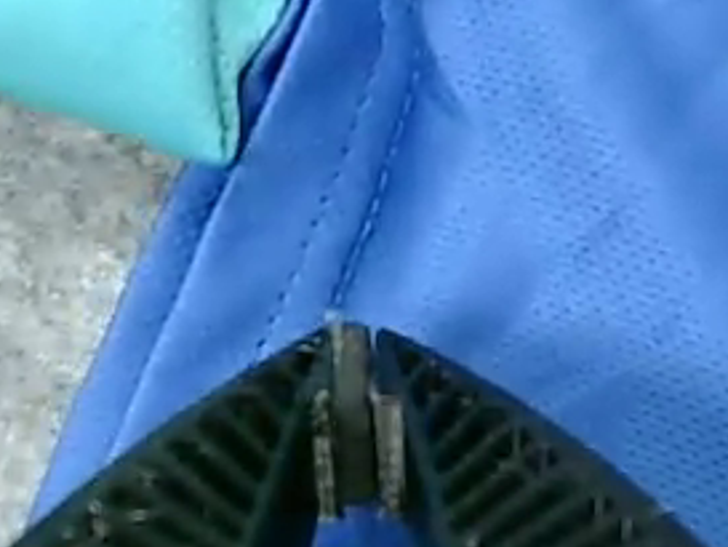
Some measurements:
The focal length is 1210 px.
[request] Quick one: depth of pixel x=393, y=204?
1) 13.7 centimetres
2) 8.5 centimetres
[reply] 1
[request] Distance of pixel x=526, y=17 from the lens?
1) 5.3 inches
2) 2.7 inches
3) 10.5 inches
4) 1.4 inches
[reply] 1
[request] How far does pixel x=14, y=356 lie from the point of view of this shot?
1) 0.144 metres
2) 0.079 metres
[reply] 1
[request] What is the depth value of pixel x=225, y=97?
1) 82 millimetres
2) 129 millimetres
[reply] 2
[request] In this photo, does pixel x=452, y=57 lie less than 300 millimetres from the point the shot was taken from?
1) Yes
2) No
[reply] 1
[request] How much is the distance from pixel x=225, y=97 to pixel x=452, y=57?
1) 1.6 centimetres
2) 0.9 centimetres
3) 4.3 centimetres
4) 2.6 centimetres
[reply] 4
